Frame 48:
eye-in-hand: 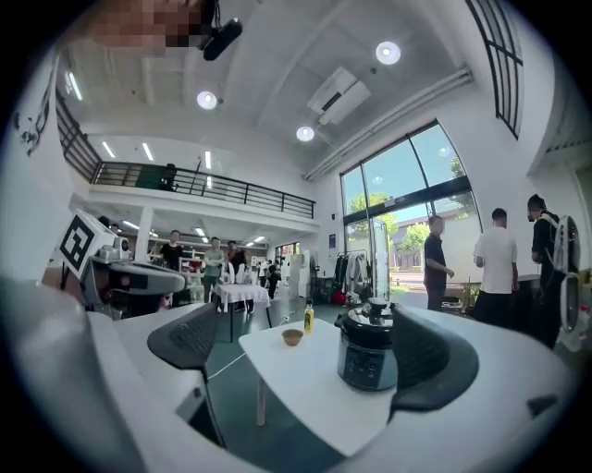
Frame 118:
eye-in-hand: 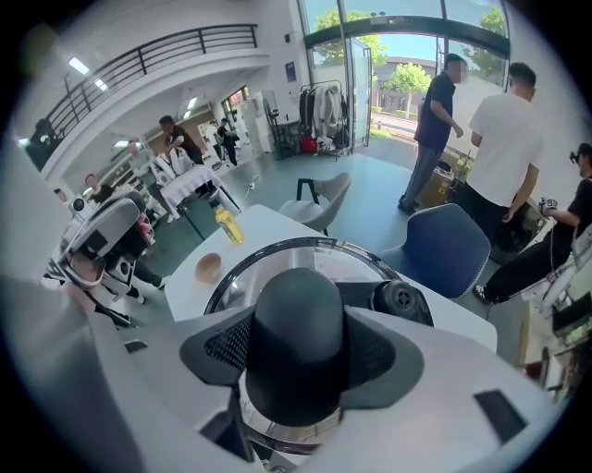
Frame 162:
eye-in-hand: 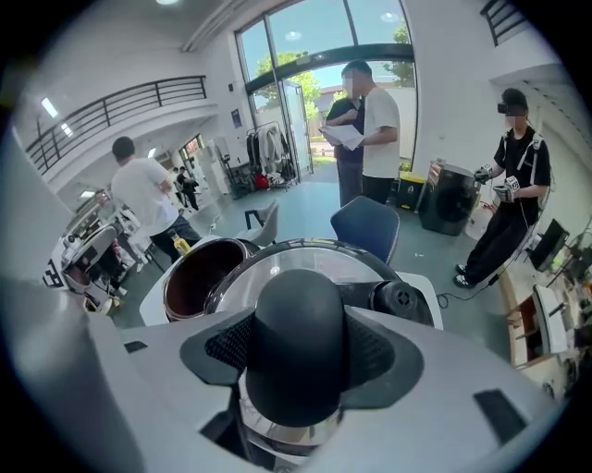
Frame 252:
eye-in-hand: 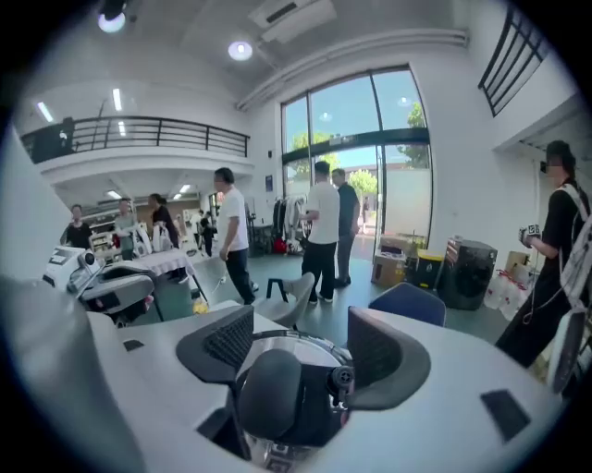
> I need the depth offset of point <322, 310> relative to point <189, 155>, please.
My estimate is -1.02 metres.
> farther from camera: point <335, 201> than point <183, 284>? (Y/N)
N
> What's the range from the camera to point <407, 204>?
The depth is 2.53 metres.
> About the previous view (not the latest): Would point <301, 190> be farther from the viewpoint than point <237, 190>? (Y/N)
N
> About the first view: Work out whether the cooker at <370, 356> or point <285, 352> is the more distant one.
That would be point <285, 352>.
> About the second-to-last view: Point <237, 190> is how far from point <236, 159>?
Around 1.09 metres.
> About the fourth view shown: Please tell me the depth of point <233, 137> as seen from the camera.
That's 3.98 metres.
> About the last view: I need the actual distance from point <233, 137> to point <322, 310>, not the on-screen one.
I'd say 5.70 metres.
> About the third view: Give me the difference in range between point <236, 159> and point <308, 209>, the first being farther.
It's 1.43 metres farther away.
